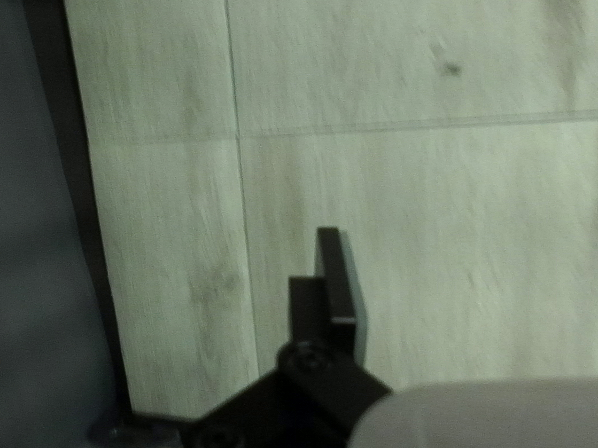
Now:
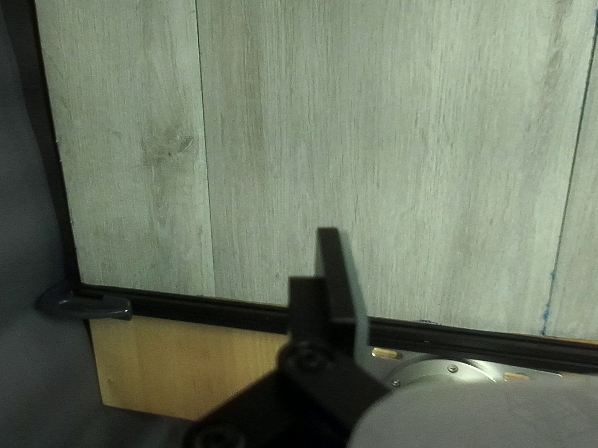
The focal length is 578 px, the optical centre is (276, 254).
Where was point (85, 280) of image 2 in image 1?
[135, 409]
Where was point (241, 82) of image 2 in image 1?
[284, 226]
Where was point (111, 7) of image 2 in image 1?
[158, 159]
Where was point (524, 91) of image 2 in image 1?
[572, 234]
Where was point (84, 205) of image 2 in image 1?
[135, 338]
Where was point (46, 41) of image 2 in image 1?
[98, 190]
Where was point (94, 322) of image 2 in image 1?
out of view
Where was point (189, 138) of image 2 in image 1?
[234, 276]
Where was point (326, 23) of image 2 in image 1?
[365, 172]
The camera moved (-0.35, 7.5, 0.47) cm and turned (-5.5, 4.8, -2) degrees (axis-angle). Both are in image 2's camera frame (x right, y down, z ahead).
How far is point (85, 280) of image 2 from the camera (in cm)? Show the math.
In image 1: (135, 409)
Lens distortion: small
Without the rotation = (135, 409) rotated by (5.5, -4.8, 2) degrees = (82, 348)
Disparity in y = 348 − 280 = 68 px
Pixels from centre = 348 − 254 = 94 px
Depth = (focal length × move down − pixels from centre × move ahead) ÷ disparity = (578 × 7.5 − 94 × 0.47) ÷ 68 = (4335 − 44.18) ÷ 68 = 4290.82 ÷ 68 = 63.1 cm
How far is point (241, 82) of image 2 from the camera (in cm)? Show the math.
In image 1: (284, 226)
Lens distortion: small
Without the rotation = (284, 226) rotated by (5.5, -4.8, 2) degrees = (237, 169)
Disparity in y = 169 − 82 = 87 px
Pixels from centre = 169 − 254 = -85 px
Depth = (focal length × move down − pixels from centre × move ahead) ÷ disparity = (578 × 7.5 − (-85) × 0.47) ÷ 87 = (4335 − (-39.95)) ÷ 87 = 4374.95 ÷ 87 = 50.3 cm
